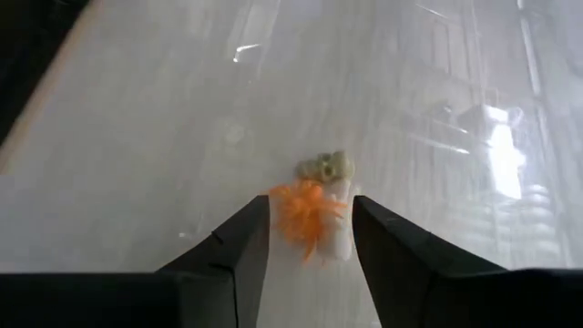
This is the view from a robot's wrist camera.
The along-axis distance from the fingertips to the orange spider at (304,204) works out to 1.5 cm.
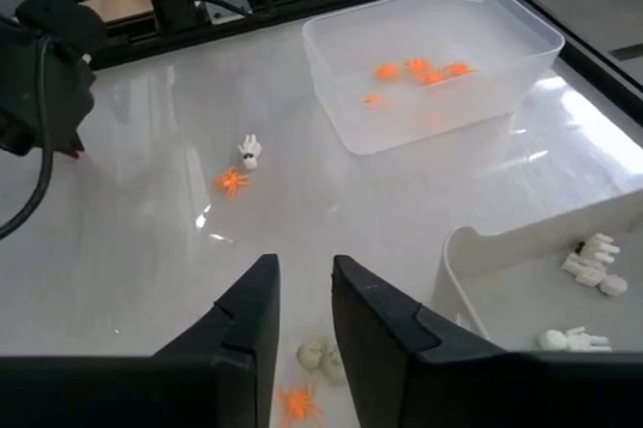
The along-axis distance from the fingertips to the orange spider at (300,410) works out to 8.2 cm.
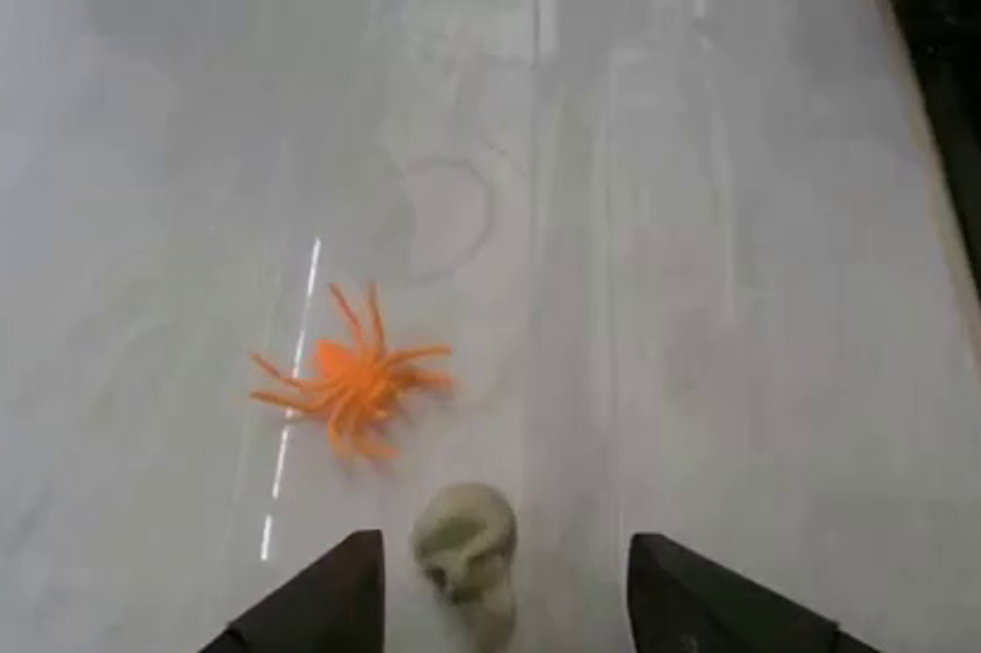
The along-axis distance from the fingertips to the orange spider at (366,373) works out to 3.4 cm.
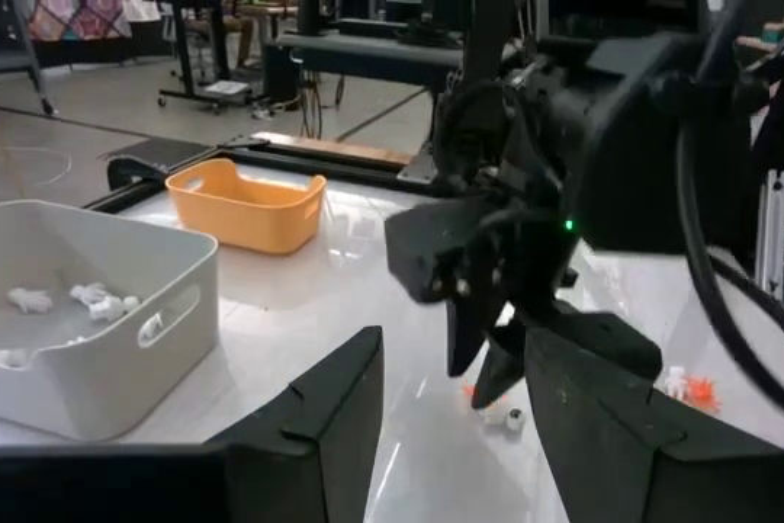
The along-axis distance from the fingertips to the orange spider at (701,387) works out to 19.3 cm.
